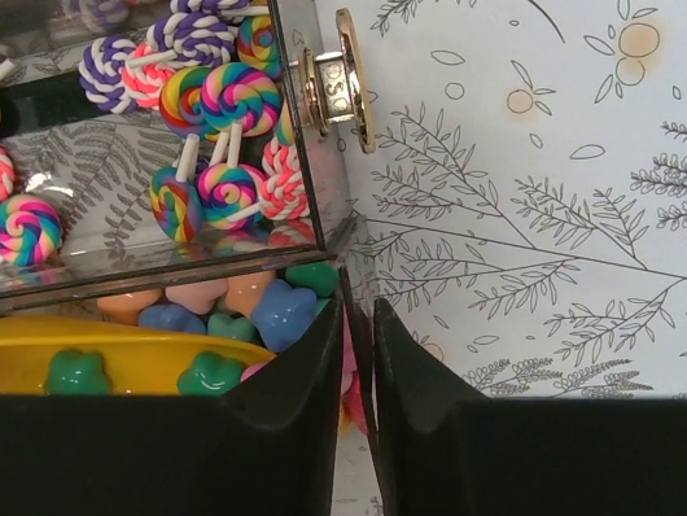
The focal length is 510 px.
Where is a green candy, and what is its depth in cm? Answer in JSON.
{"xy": [74, 374], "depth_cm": 17.6}
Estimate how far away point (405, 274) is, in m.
0.189
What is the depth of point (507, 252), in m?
0.184
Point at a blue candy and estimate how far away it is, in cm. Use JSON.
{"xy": [170, 316], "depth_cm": 16.8}
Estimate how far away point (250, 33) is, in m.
0.160
